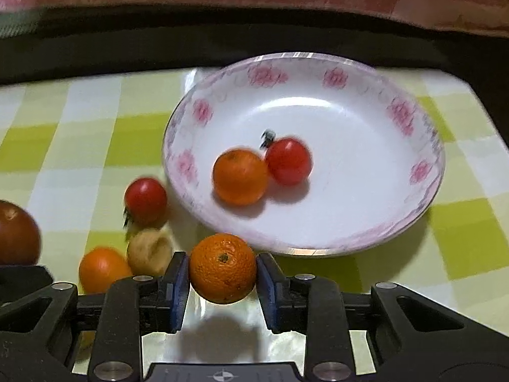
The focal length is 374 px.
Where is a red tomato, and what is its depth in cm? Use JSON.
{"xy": [288, 161], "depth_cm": 22.7}
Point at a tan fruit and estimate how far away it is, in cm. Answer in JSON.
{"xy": [149, 251], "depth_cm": 20.2}
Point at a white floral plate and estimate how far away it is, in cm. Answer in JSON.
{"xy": [415, 168], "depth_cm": 22.4}
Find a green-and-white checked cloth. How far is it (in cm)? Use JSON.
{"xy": [22, 148], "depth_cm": 29.3}
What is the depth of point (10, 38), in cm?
33.9
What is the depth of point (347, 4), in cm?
29.4
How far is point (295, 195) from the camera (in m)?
0.237
